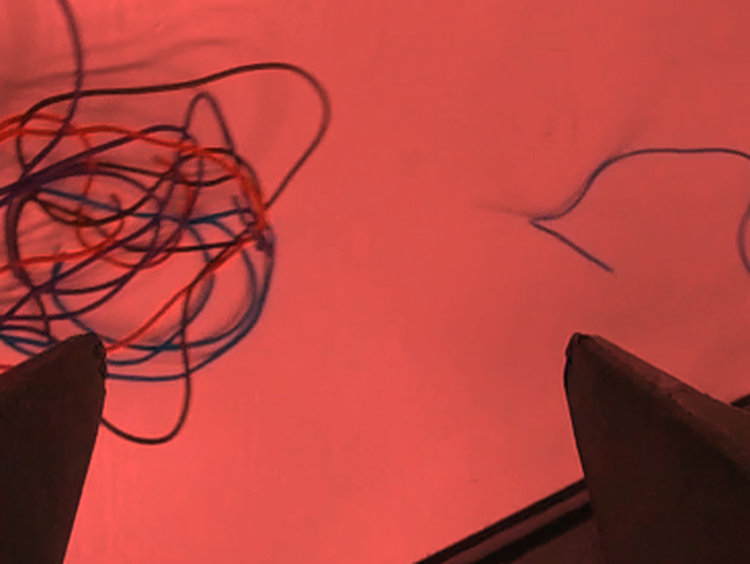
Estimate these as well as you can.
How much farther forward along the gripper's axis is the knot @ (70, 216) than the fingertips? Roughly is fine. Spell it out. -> eight centimetres
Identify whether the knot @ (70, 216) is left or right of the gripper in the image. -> left
